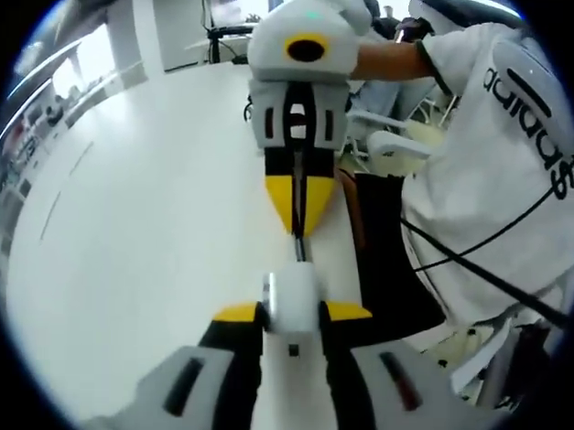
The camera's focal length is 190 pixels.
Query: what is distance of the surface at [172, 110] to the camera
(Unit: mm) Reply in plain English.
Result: The surface at [172, 110] is at a depth of 307 mm.
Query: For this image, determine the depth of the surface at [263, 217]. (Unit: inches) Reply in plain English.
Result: The surface at [263, 217] has a depth from the camera of 7.0 in.
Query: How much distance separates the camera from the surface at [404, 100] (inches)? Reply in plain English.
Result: In this image, the depth of the surface at [404, 100] is roughly 24.4 in.
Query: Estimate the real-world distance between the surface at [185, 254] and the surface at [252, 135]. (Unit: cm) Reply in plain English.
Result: Between the surface at [185, 254] and the surface at [252, 135], the distance is 17.5 cm.
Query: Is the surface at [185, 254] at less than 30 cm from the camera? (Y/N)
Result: Y
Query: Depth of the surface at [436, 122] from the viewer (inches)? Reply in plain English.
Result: In this image, the depth of the surface at [436, 122] is roughly 67.2 in.
